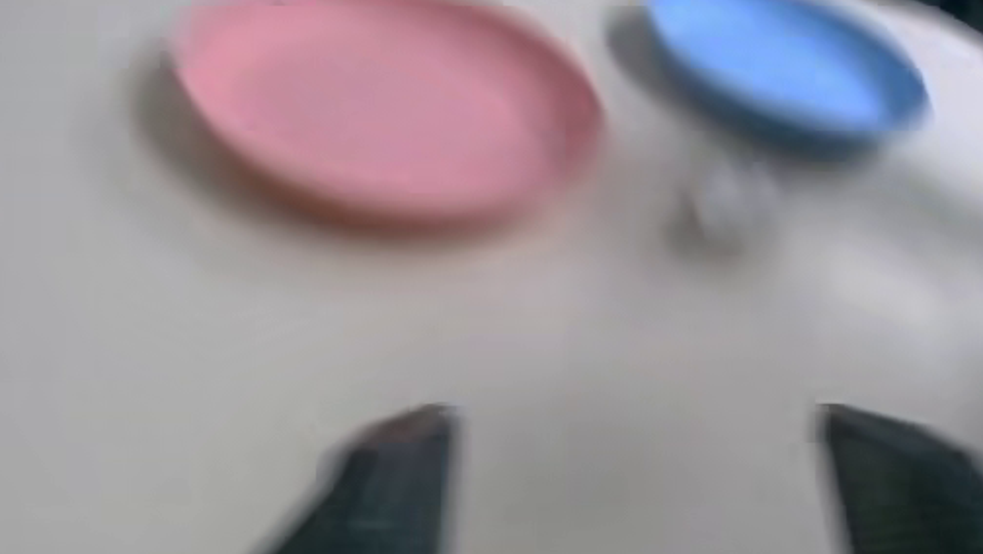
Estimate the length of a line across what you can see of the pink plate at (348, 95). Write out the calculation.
Real size ≈ 18.6 cm
Edge pixels: (180, 75), (601, 125)
Size in pixels = √((601 - 180)² + (125 - 75)²) = 424 px
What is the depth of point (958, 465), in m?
0.078
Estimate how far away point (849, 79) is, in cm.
51.9
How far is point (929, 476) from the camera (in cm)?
7.7
